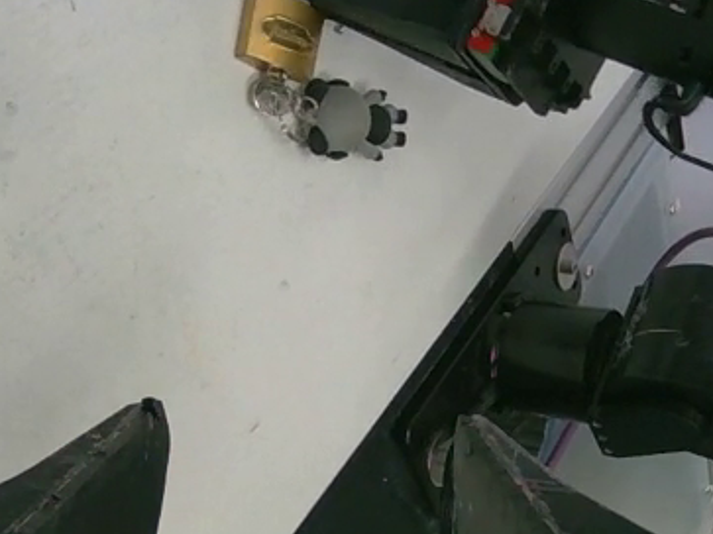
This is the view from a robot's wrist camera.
[request] Depth of the spot at pixel x=332, y=480 from the viewer? Use inches.
[reply] 14.8
[request] Depth of the spot at pixel x=285, y=373 from the viewer? Use inches.
[reply] 13.6
[request] Depth of the spot at pixel x=297, y=273 from the viewer? Use inches.
[reply] 13.6
[request] Depth of the spot at pixel x=554, y=436 from the viewer? Use inches.
[reply] 21.9
[request] Depth of the spot at pixel x=446, y=264 from the viewer? Use inches.
[reply] 17.2
[request] Depth of the spot at pixel x=219, y=260 from the viewer? Use inches.
[reply] 12.3
